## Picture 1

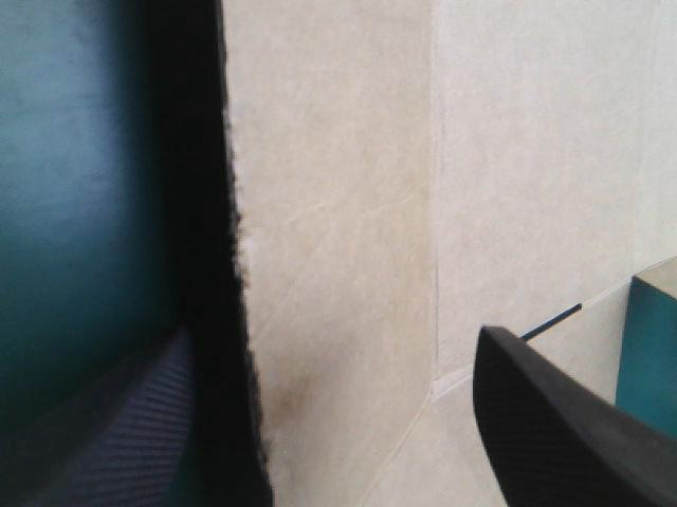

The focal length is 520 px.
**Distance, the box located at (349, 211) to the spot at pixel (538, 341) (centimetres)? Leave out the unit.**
15.8

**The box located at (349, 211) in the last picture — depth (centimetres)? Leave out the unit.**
14.5

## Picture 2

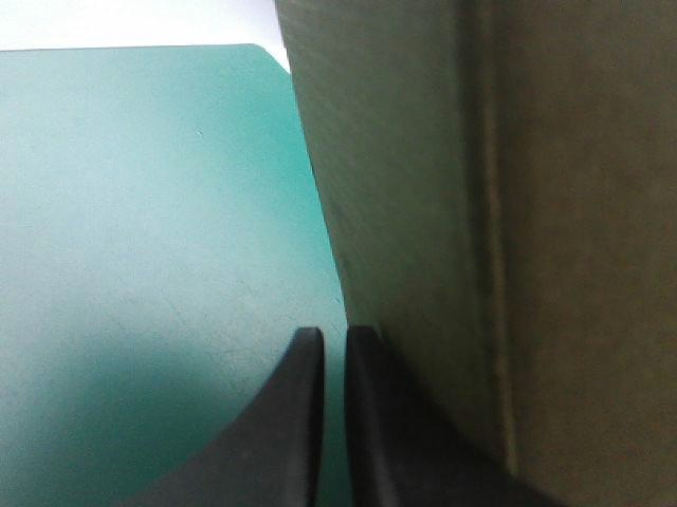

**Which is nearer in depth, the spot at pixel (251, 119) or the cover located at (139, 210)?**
cover located at (139, 210)

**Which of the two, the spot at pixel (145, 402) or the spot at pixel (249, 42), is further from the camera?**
spot at pixel (249, 42)

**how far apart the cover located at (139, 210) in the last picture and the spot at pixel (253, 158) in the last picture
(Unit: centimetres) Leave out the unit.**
19.0

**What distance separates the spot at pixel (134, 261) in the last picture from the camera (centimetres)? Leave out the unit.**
42.3

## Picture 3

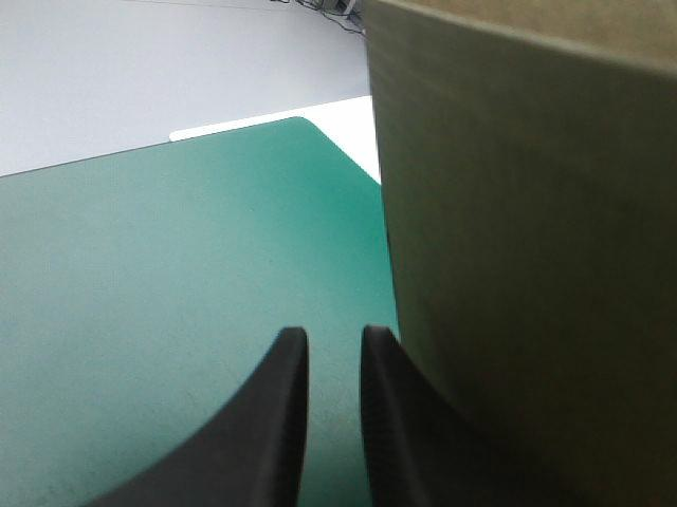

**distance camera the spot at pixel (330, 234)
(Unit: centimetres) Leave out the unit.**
71.1

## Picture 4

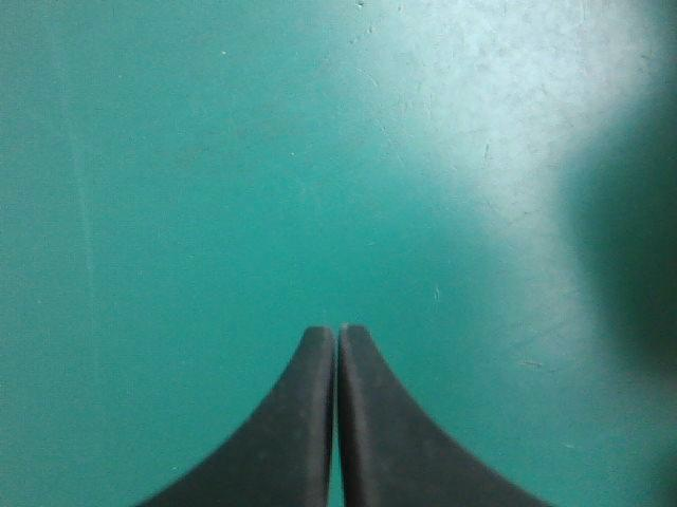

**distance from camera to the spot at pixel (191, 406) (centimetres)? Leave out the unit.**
27.2

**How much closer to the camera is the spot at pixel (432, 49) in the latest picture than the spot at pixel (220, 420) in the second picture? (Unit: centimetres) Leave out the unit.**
15.3

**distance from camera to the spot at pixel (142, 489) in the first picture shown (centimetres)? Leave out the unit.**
9.2

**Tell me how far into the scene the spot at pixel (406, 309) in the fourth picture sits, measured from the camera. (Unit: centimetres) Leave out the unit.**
24.2

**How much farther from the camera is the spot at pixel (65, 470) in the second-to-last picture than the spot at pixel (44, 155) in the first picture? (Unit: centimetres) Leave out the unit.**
25.1

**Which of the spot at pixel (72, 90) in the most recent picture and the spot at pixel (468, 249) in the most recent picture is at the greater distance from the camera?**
spot at pixel (72, 90) in the most recent picture

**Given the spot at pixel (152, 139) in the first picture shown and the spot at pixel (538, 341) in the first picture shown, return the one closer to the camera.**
spot at pixel (152, 139) in the first picture shown

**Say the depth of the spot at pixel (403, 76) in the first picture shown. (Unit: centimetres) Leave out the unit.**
16.4

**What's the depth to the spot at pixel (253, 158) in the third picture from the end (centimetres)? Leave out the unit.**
62.1

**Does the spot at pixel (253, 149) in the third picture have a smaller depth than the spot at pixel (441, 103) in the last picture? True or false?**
false

